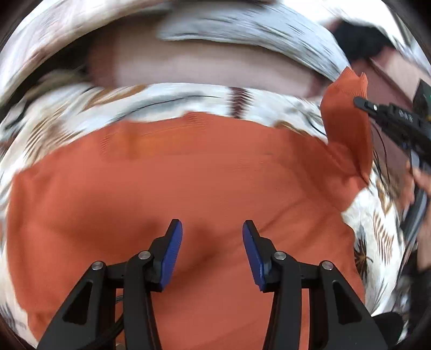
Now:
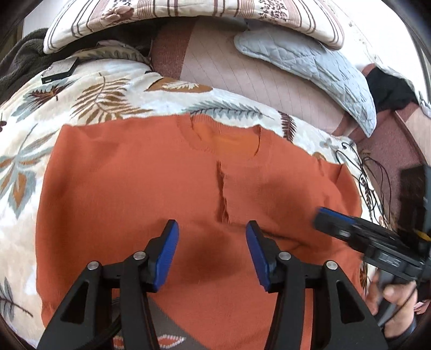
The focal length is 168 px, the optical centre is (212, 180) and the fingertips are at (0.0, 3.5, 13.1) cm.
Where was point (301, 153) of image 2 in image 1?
[254, 127]
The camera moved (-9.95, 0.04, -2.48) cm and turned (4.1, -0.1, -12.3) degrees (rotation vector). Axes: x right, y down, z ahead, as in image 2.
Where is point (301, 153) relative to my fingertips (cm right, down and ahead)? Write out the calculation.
Same point in image 1: (254, 127)
Lens distortion: too large to triangulate
Depth: about 30.2 cm
Right of the camera: about 18.0 cm
Down from the camera: about -5.6 cm
Offset = (right, down, depth) - fingertips = (18.0, -5.6, 30.2) - (0.0, 3.5, 13.1) = (18.0, -9.1, 17.1) cm
Between the fingers? no
